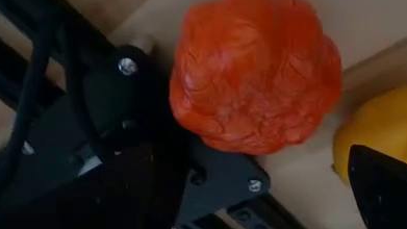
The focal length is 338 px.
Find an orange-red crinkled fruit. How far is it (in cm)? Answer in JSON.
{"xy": [253, 68], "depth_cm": 12.2}
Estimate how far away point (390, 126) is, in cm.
15.7
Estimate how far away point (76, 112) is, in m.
0.18
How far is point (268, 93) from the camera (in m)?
0.13
